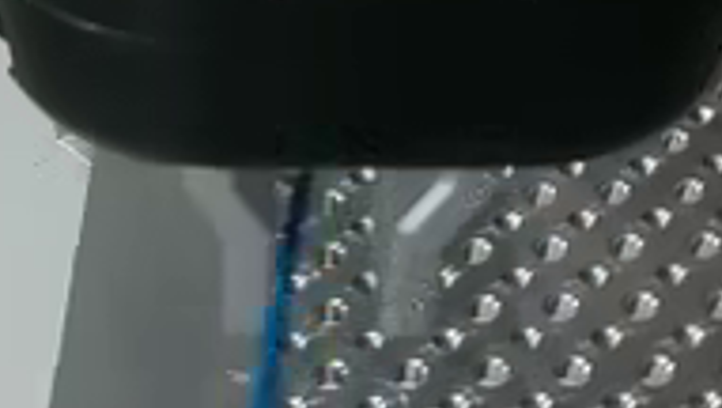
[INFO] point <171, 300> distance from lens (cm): 30.8
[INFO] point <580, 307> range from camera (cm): 30.7
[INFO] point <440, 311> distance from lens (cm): 30.5
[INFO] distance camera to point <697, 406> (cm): 28.7
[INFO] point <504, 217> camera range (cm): 32.9
